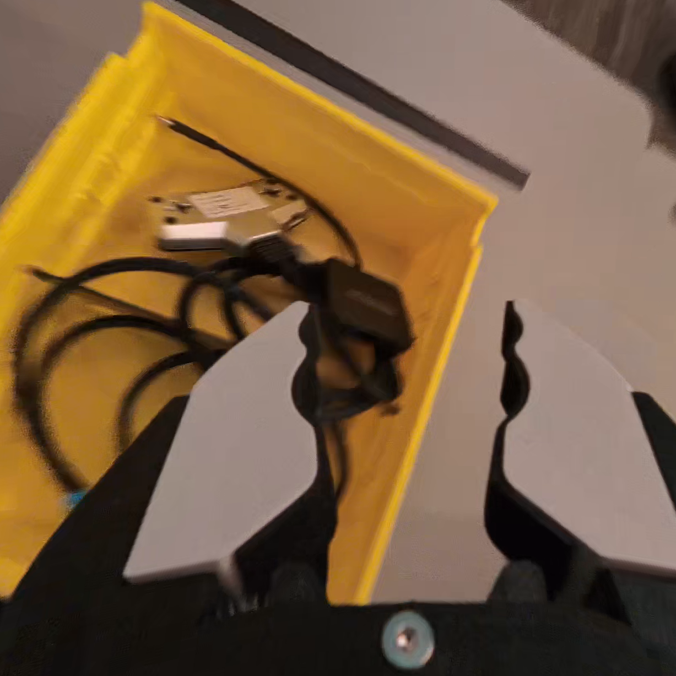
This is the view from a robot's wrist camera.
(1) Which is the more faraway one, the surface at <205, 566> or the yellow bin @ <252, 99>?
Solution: The yellow bin @ <252, 99>
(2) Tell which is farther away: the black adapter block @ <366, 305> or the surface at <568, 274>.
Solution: The surface at <568, 274>
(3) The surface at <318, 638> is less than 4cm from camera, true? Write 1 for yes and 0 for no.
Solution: 0
